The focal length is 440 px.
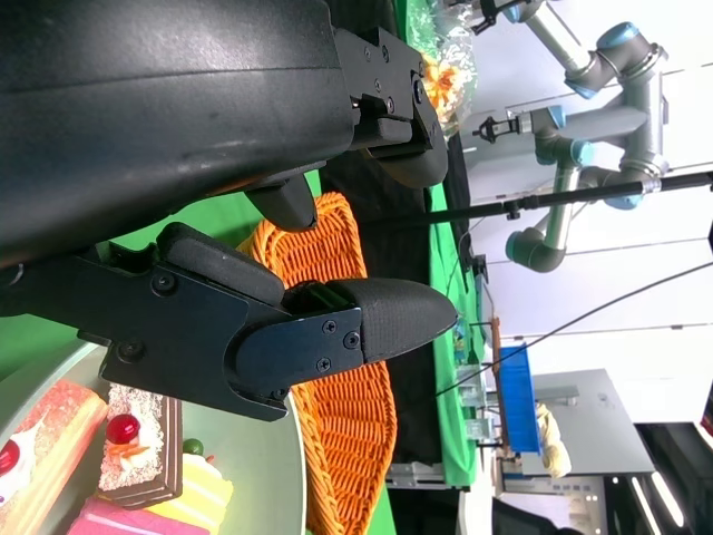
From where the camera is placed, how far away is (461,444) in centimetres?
101.8

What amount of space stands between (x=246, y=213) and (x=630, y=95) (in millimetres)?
1594

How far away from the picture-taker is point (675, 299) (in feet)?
6.06

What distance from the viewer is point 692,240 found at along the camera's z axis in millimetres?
1841

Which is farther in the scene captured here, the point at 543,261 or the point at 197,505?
the point at 543,261

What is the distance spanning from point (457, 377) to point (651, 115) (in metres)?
1.20

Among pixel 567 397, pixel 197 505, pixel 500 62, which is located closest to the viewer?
pixel 197 505

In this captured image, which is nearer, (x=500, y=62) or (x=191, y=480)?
(x=191, y=480)

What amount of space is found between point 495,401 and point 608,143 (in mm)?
1096

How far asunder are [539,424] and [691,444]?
14.829 ft

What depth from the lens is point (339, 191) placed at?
91.0cm

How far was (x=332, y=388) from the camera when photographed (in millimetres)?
481

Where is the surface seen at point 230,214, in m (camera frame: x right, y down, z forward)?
(-0.120, -0.049, 0.393)

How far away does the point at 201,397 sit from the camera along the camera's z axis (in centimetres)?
7.8

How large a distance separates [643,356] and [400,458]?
4.709 feet

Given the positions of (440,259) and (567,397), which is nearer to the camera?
(440,259)

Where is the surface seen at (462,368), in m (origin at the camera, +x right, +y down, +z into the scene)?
(0.232, 0.233, 1.021)

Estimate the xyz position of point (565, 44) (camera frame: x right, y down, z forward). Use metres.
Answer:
(0.654, -0.728, 1.399)

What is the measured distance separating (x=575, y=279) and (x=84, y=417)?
214.5 cm

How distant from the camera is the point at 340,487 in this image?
41.1cm

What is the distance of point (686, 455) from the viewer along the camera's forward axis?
4352 millimetres

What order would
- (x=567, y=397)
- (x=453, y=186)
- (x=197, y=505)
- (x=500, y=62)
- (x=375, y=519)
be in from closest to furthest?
(x=197, y=505) < (x=375, y=519) < (x=453, y=186) < (x=567, y=397) < (x=500, y=62)

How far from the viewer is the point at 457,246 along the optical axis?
1211 mm
